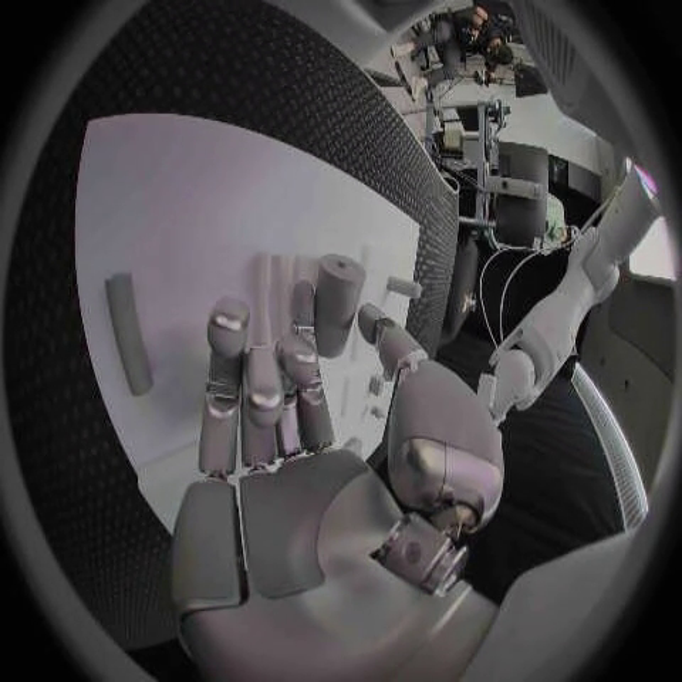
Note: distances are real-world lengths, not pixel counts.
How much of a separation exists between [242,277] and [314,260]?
0.199 ft

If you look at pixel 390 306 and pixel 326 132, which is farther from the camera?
pixel 390 306

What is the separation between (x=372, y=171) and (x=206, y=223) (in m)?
0.175

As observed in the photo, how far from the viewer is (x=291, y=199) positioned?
0.121 meters

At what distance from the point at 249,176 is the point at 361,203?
113mm

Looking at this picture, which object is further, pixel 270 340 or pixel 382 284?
pixel 382 284

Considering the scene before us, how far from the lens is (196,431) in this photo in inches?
4.38

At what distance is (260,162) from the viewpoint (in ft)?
0.319

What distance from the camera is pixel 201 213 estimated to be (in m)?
0.083

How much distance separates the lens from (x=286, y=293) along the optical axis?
5.47 inches

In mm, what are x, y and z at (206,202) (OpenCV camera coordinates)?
(-74, -63, 83)

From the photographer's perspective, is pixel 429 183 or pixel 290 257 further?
pixel 429 183

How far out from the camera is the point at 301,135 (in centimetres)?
11.3

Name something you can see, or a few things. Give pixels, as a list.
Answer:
- board (171,213)
- short grey peg (337,297)
- grey bar (128,334)

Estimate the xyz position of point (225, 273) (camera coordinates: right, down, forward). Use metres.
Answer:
(-0.069, -0.033, 0.104)

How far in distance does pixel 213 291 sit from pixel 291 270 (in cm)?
5.8

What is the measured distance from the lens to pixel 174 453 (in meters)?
0.099

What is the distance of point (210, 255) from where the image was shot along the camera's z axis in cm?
9.4
